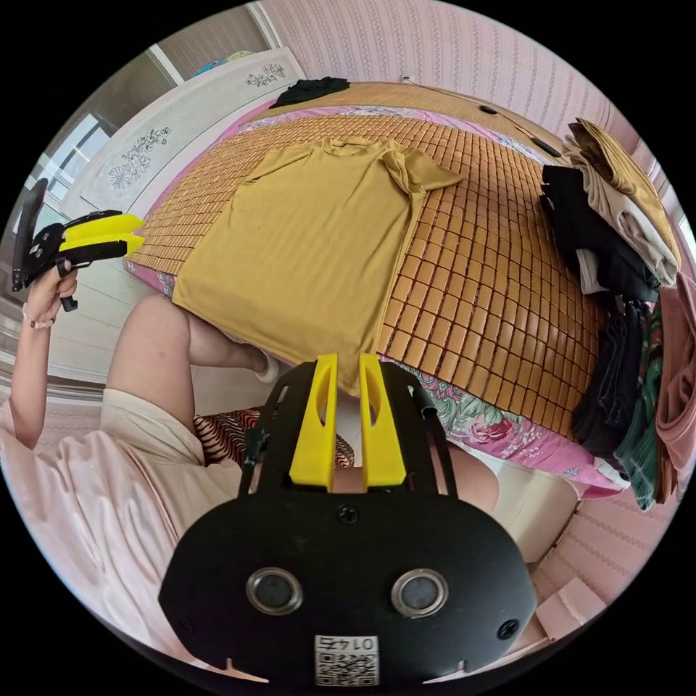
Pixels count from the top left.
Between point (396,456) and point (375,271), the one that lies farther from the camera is point (375,271).
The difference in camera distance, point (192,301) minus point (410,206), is 2.6 in.
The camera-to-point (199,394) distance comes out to 40.4 in.
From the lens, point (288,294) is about 12.9 in away.
